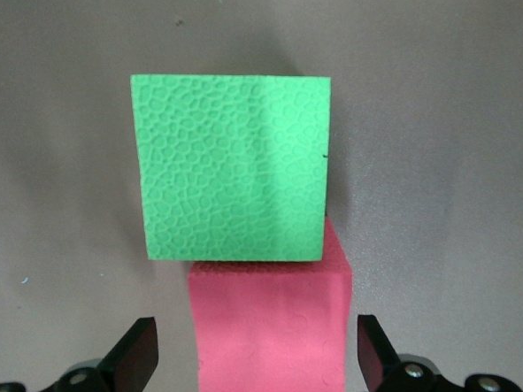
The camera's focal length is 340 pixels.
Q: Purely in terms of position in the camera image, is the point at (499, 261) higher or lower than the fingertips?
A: Higher
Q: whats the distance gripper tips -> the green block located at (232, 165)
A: 8.9 cm
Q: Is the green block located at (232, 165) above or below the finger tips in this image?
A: Above
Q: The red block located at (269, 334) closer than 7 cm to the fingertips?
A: Yes
